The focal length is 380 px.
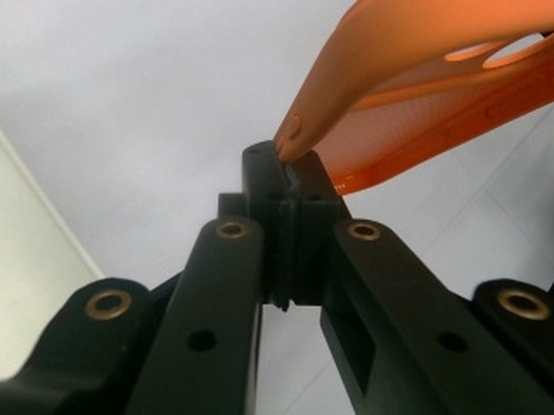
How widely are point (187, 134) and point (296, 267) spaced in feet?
0.72

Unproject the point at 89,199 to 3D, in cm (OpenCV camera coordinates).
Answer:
(-12.8, -0.5, 24.7)

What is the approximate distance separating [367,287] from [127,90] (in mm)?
270

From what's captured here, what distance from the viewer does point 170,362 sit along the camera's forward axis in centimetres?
5.0

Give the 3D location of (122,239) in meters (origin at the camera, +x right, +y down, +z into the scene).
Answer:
(-0.105, 0.022, 0.246)

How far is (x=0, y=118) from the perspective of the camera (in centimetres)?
24.1

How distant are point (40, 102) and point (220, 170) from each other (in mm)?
136

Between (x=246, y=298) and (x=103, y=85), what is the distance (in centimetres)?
26.8

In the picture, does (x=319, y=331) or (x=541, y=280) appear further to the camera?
(x=541, y=280)

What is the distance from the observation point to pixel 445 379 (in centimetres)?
4.9

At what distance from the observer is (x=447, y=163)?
36.8 centimetres

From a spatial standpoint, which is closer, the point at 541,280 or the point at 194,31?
the point at 194,31

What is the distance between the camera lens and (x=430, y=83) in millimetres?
111

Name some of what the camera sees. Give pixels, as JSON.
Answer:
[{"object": "case", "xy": [438, 95]}]

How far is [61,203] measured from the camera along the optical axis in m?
0.24

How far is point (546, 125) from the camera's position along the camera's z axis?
435mm

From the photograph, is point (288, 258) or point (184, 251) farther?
point (184, 251)

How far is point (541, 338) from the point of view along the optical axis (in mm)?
59
